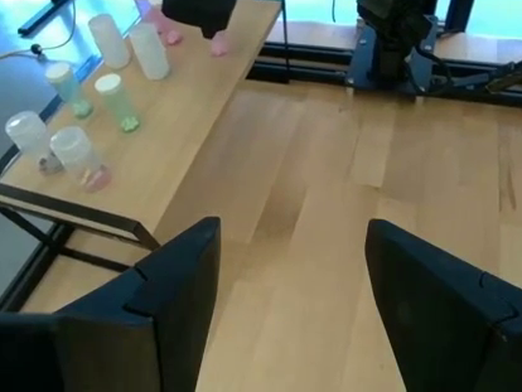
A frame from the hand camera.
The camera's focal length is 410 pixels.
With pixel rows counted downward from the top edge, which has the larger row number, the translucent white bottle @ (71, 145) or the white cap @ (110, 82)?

the translucent white bottle

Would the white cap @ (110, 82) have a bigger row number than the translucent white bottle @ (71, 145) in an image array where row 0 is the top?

no

